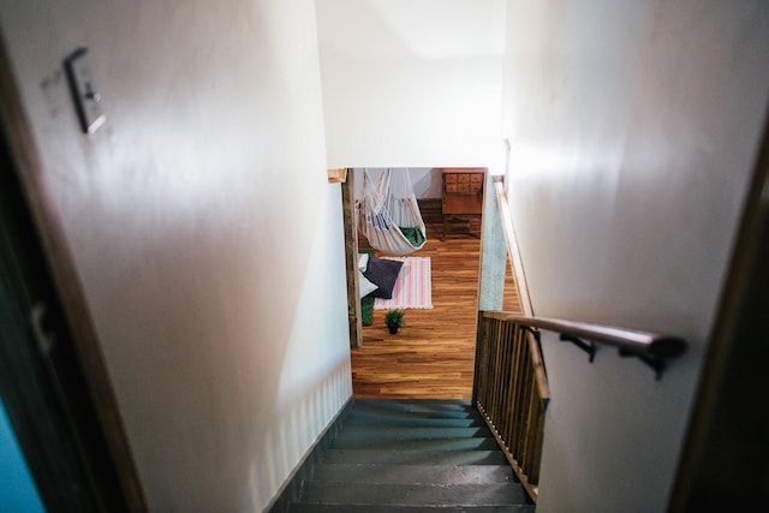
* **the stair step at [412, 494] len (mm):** 726
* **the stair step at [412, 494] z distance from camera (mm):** 2314
